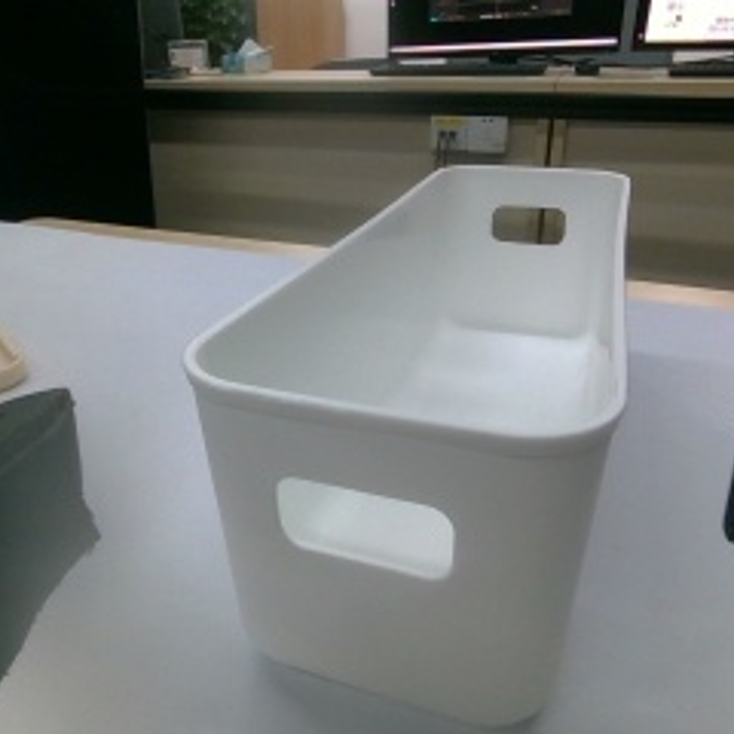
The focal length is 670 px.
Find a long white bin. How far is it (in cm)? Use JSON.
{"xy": [411, 380], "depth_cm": 34.2}
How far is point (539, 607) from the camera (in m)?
0.147
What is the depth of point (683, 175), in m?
1.366
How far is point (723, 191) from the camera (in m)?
1.350
